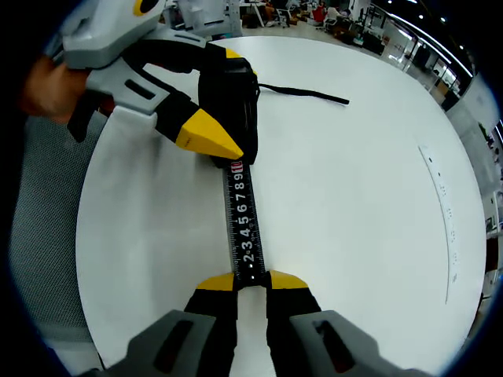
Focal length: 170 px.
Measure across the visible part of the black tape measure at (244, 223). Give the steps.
Physical span ≈ 2.3 cm
Edge pixels: (228, 226), (257, 222)
Span in pixels = √((257 − 228)² + (226 − 222)²) = 29 px
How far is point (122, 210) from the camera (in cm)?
14.8
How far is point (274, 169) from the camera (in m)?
0.16
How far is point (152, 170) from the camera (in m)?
0.17
